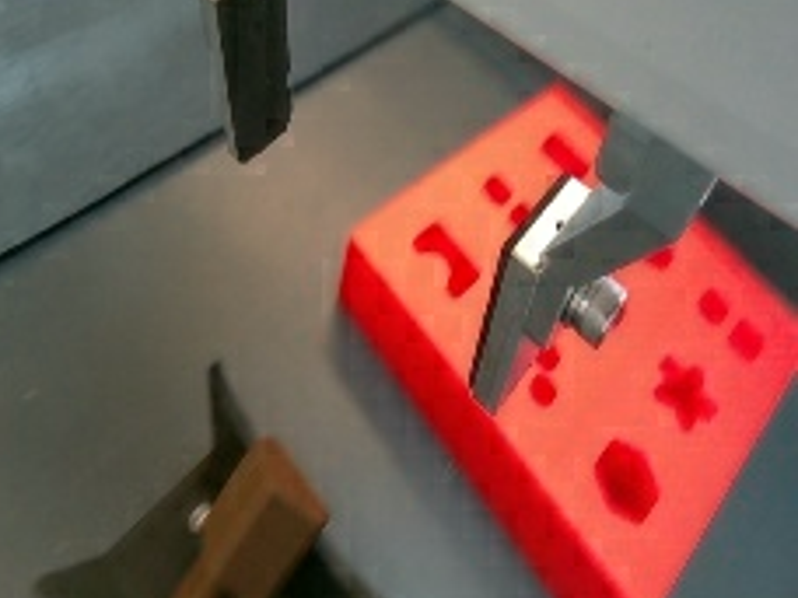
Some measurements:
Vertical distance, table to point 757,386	0.050 m
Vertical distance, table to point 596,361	0.049 m
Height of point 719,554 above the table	0.000 m
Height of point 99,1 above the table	0.068 m
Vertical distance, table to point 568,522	0.049 m
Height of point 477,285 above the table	0.049 m
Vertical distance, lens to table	0.303 m
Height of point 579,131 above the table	0.049 m
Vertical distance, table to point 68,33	0.062 m
